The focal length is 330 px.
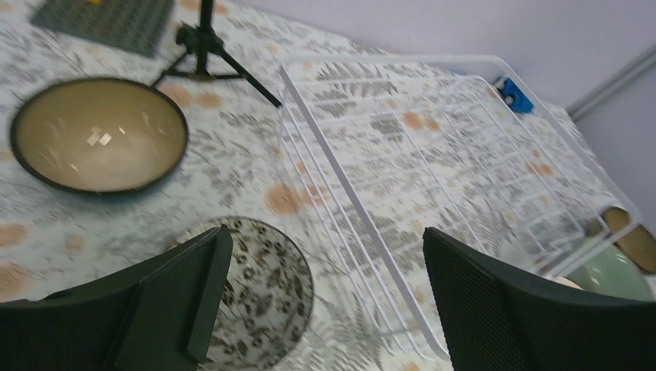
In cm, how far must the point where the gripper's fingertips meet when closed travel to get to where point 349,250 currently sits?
21.4

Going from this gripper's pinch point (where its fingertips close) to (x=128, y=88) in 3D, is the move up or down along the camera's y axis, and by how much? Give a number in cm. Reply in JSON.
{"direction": "up", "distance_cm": 11.1}

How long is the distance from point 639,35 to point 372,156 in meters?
0.667

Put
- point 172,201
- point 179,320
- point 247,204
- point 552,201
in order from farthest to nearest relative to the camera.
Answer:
point 552,201 → point 247,204 → point 172,201 → point 179,320

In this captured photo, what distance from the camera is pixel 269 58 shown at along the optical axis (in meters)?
0.500

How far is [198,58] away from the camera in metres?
0.389

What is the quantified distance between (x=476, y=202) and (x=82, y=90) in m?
0.497

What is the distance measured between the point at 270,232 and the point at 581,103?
2.985ft

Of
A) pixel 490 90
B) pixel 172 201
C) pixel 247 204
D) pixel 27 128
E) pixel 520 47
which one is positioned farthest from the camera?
pixel 490 90

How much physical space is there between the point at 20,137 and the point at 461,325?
1.062 feet

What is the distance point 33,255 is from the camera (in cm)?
26.2

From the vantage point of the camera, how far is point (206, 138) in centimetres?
38.1

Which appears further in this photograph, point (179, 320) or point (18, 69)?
point (18, 69)

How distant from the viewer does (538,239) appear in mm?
508

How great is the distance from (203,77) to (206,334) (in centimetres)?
36.6

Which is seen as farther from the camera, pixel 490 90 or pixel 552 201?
pixel 490 90

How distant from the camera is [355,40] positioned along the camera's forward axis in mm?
621

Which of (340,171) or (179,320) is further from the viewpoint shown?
(340,171)

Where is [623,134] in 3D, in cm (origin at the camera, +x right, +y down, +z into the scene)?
(67.0, -12.6, 75.1)

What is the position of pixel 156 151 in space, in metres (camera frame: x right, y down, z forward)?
(-0.170, -0.037, 0.325)

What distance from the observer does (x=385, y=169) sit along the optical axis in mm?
465

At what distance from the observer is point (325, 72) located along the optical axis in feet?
1.750

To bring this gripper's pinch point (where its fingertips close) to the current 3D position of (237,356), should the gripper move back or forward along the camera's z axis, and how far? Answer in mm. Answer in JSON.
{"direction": "forward", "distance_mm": 95}

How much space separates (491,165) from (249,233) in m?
0.460

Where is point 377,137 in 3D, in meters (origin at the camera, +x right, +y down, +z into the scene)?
(0.072, -0.076, 0.494)

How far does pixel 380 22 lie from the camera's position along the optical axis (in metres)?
0.600

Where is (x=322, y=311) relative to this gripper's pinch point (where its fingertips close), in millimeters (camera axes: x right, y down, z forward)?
(-5, 101, 175)
